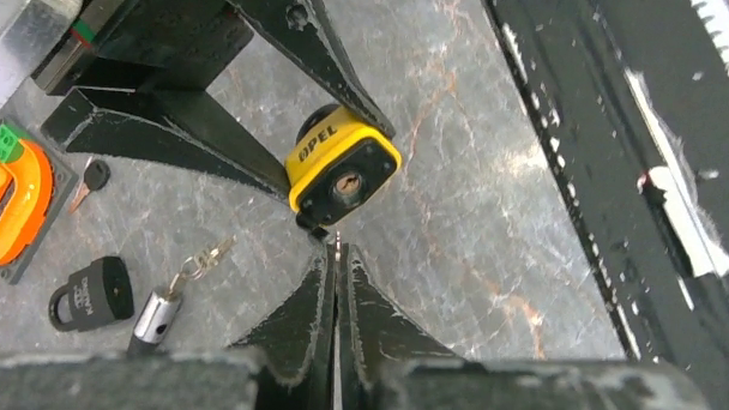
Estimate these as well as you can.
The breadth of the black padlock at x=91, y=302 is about 5 cm.
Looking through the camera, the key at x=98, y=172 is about 49 cm away.
